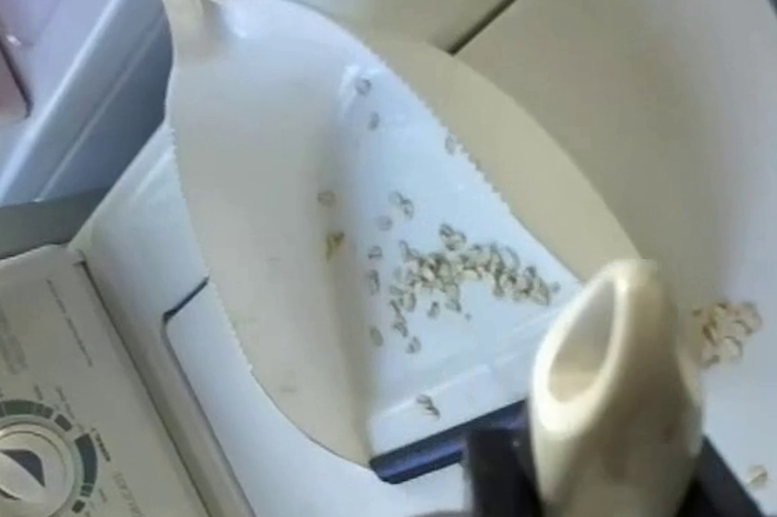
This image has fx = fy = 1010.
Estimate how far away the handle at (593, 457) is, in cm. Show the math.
True size ≈ 2.5 cm
Endpoints: (534, 463), (700, 448)
Size in pixels = √((700 - 534)² + (463 - 448)²) = 167 px
Distance from the camera = focal length × true size / size in pixels = 1010 × 2.5 / 167 = 15.1 cm
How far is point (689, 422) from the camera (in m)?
0.149
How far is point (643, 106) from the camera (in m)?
0.367
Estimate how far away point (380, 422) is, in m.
0.504
